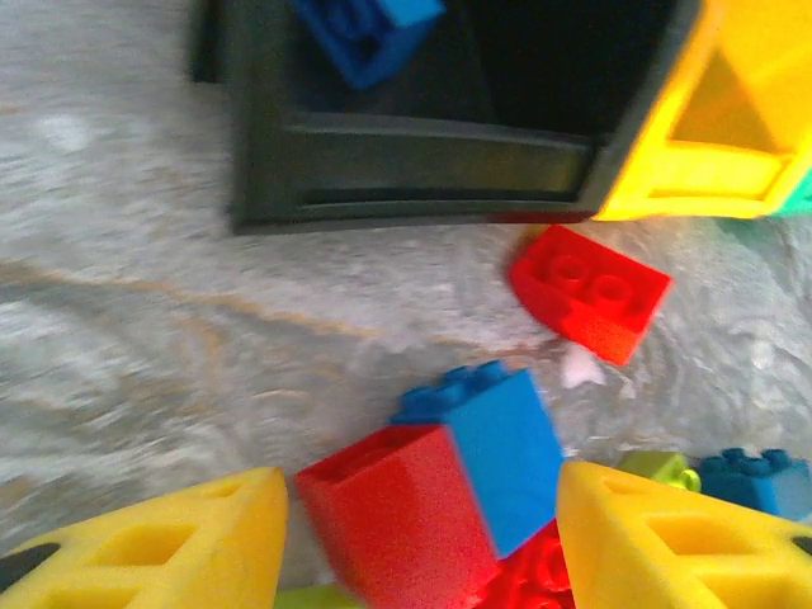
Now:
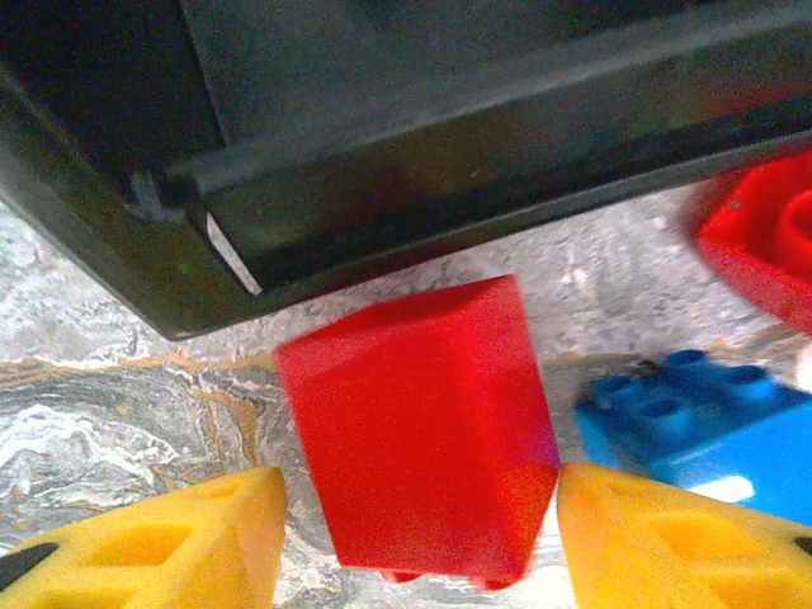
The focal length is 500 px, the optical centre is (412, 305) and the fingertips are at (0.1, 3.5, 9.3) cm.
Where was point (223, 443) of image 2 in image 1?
[188, 361]
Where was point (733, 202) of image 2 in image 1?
[530, 256]
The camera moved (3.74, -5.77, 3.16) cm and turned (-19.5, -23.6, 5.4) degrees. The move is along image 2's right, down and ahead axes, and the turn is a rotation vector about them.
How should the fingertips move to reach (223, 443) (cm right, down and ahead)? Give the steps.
Same point in image 1: (188, 361)
Lens distortion: small
Corrected for the turn = (188, 361) rotated by (19.5, 23.6, -5.4) degrees = (405, 199)
Parallax in y = 199 − 443 = -244 px
Pixels from centre = 199 − 305 = -106 px
Depth = (focal length × move down − pixels from centre × move ahead) ÷ parallax = (500 × (-5.77) − (-106) × 3.16) ÷ (-244) = (-2885 − (-334.96)) ÷ (-244) = -2550.04 ÷ (-244) = 10.5 cm
Right of the camera = (x − centre x) × depth ÷ focal length = (223 − 412) × 10.5 ÷ 500 = -4.0 cm
Down from the camera = (y − centre y) × depth ÷ focal length = (443 − 305) × 10.5 ÷ 500 = 2.9 cm
Offset = (right, down, depth) − fingertips = (-4.0, 2.9, 10.5) − (0.1, 3.5, 9.3) = (-4.1, -0.6, 1.2) cm
Between the fingers? maybe
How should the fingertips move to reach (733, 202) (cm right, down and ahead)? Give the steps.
Same point in image 1: (530, 256)
Lens distortion: small
Corrected for the turn = (530, 256) rotated by (19.5, 23.6, -5.4) degrees = (804, 6)
Parallax in y = 6 − 202 = -196 px
Pixels from centre = 6 − 305 = -299 px
Depth = (focal length × move down − pixels from centre × move ahead) ÷ parallax = (500 × (-5.77) − (-299) × 3.16) ÷ (-196) = (-2885 − (-944.84)) ÷ (-196) = -1940.16 ÷ (-196) = 9.9 cm
Right of the camera ≈ 6.5 cm
Down from the camera ≈ -2.1 cm
Offset = (right, down, depth) − fingertips = (6.5, -2.1, 9.9) − (0.1, 3.5, 9.3) = (6.4, -5.6, 0.6) cm
Between the fingers? no
